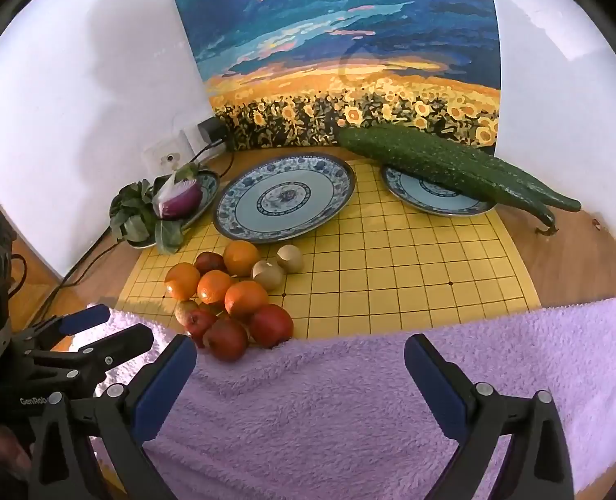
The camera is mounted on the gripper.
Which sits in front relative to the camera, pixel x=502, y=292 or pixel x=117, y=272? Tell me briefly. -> Pixel x=502, y=292 is closer.
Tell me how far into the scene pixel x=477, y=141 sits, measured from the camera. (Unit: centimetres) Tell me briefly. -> Somewhere near 28.1 cm.
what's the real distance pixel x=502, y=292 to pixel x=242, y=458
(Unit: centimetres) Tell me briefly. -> The distance is about 23.7 cm.
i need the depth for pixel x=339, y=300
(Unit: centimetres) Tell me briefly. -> It's roughly 20.0 cm from the lens.
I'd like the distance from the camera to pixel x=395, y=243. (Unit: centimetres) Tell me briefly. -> Pixel x=395, y=243 sits about 22.8 cm away.
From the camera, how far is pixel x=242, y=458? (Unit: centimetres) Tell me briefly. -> I'd say 11.8 cm.
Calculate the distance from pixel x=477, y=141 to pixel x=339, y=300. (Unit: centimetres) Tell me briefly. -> Approximately 30.9 cm.
